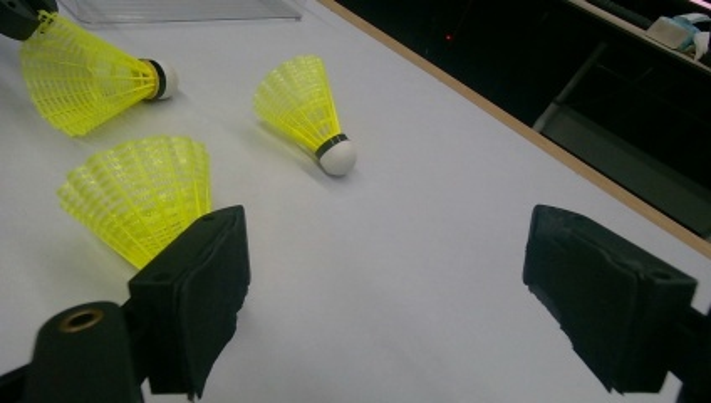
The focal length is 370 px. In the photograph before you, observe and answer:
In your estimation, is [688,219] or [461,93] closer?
[461,93]

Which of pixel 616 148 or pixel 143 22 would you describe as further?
pixel 616 148

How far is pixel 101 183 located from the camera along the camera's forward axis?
0.466 feet

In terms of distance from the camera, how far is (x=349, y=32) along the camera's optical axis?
0.489 metres

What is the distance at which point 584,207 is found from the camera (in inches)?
14.22

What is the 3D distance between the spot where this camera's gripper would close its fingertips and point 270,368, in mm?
96

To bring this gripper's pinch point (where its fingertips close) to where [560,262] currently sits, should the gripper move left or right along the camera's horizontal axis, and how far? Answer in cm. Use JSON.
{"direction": "right", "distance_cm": 3.7}

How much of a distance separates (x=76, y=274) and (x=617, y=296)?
0.200 metres

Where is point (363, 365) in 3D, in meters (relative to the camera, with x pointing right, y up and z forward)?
(0.004, -0.080, 0.177)

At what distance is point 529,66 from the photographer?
62.42 inches

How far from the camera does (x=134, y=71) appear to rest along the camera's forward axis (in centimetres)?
22.4

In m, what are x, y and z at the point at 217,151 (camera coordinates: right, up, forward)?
(-0.093, 0.034, 0.247)

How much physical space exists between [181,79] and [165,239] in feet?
0.634

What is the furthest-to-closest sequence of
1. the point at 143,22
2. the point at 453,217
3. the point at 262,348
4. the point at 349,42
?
the point at 349,42, the point at 143,22, the point at 453,217, the point at 262,348

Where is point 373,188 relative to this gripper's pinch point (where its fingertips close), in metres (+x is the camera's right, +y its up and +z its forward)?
(0.005, 0.016, 0.161)

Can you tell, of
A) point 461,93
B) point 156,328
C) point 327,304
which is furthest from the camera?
point 461,93

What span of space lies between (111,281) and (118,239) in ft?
0.106

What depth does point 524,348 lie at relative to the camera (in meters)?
0.215

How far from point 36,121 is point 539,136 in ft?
1.717

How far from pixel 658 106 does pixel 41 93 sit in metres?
1.796

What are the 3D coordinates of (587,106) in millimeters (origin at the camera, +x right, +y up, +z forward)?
(964, 392, 1499)

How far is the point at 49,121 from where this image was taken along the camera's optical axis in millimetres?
206

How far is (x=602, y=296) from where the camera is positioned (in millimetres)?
69

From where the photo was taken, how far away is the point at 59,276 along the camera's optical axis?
0.160m

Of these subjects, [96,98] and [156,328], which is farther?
[96,98]

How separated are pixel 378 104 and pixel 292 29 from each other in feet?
0.529

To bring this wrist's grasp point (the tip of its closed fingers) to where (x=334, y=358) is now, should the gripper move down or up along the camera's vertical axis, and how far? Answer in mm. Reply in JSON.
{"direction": "down", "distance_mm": 69}
